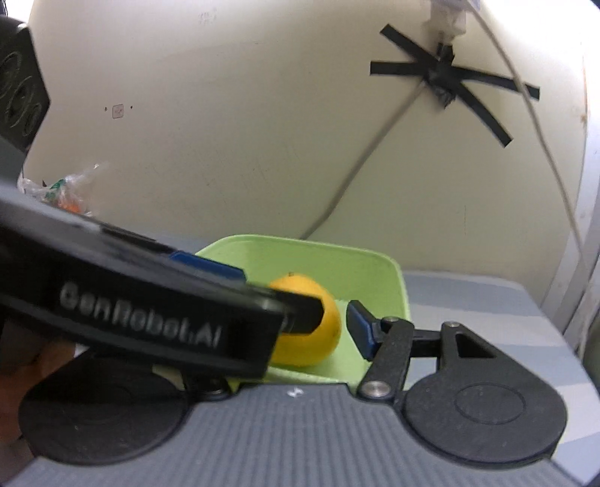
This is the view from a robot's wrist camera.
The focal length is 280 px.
Input: How far are the basin at (368, 270) and the fruit at (311, 345) from each other?
Output: 12.8 cm.
Input: The surface at (523, 234) is further than the fruit at (311, 345) by how much?
Output: 14.2 cm.
Input: Compute the depth of the basin at (368, 270) in camera coordinates.
Output: 25.6 cm.
Input: what is distance of the surface at (366, 114) to the camera
Output: 30.0 cm.
Input: Estimate the real-world distance between the surface at (523, 234) and the surface at (101, 91).
Output: 73.8 cm.
Input: Depth to the surface at (426, 108), please.
Output: 27.7 cm.
Input: Report the depth value at the surface at (123, 69).
Output: 35.3 cm.
